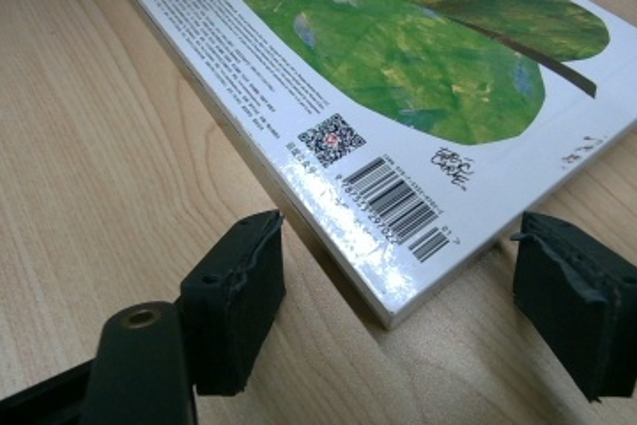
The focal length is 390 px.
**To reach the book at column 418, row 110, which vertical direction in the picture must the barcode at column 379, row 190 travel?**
up

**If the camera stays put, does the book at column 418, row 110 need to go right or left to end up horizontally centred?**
left

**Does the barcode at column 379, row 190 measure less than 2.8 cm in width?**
yes

